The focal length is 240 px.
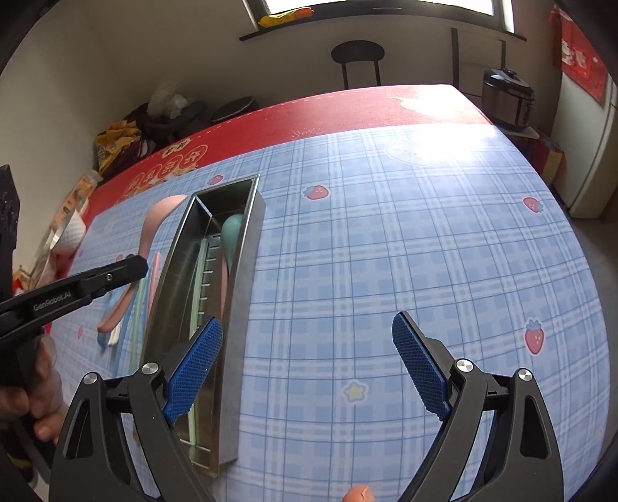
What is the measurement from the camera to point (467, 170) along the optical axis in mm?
227

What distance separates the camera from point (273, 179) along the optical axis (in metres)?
0.30

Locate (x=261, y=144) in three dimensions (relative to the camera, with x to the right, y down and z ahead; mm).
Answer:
(-73, -189, 369)

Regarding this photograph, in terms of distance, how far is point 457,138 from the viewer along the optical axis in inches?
10.33

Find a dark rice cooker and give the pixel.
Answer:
[508, 97]

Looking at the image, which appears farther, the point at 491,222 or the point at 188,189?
the point at 188,189

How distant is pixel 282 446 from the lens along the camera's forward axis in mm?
136

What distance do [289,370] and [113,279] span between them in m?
0.15

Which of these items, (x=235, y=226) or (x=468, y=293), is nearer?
(x=468, y=293)

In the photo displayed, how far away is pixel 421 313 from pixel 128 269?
224 mm

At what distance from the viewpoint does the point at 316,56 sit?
833mm

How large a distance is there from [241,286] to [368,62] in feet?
3.85

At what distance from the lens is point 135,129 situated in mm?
778

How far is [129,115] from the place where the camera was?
2.706 feet

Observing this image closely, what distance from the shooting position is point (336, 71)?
0.89 m

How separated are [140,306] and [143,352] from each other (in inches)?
4.38

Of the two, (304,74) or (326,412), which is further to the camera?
(304,74)

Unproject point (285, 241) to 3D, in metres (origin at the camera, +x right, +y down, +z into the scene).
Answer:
(-0.019, -0.015, 0.239)
